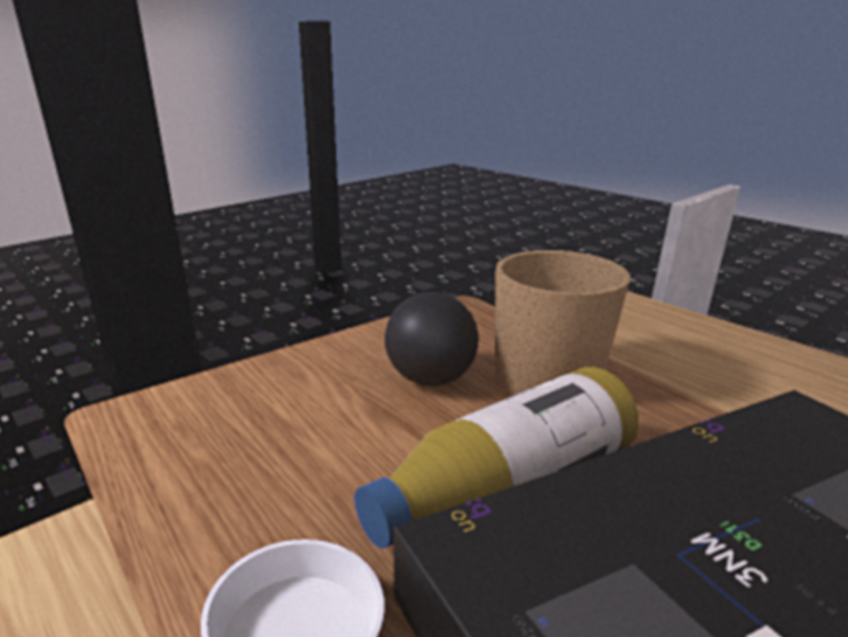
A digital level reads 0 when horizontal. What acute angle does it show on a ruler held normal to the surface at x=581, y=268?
3°.

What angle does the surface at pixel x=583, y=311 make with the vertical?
3°.

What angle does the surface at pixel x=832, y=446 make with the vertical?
90°.

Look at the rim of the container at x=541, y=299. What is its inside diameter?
3.1 inches.

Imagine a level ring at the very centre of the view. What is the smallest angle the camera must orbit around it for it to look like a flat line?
24°.

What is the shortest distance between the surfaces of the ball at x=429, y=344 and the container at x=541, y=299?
0.5 inches.

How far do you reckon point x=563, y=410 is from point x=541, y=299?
3.4 inches.

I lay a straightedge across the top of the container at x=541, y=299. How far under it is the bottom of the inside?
3.2 inches.

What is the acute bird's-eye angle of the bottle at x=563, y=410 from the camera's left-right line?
37°.

